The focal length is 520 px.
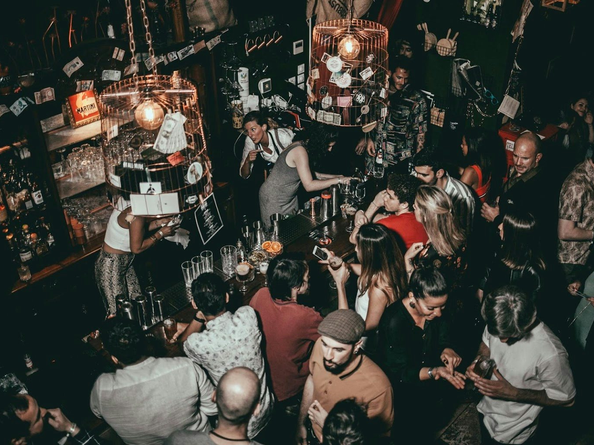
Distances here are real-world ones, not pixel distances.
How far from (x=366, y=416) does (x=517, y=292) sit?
1.14 metres

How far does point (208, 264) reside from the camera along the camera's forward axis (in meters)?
4.05

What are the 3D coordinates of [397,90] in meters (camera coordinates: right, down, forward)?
(1.20, -1.58, 6.11)

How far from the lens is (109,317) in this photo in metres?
4.02

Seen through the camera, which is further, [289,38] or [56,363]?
[289,38]

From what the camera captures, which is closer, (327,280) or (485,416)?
(485,416)

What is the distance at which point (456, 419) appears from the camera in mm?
4050

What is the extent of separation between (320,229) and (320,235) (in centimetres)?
13

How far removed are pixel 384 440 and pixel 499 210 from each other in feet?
9.38

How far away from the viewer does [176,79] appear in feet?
11.1

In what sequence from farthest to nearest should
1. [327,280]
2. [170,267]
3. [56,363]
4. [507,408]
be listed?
[170,267] → [327,280] → [56,363] → [507,408]

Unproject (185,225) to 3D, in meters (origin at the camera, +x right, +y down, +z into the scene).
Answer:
(-1.26, 0.04, 5.86)

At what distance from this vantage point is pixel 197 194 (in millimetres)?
2916

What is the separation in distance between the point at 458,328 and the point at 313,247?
154cm

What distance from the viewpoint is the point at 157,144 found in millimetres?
2468

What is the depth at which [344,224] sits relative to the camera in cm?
480

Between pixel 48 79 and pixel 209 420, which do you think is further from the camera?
pixel 48 79

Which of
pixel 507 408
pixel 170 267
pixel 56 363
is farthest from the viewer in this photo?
pixel 170 267

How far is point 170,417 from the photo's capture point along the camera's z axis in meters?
2.82

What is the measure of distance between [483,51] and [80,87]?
508cm

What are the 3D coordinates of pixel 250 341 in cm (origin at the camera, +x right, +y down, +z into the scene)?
(-27, 69, 301)

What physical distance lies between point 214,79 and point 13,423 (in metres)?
3.76

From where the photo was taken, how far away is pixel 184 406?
2.85 m
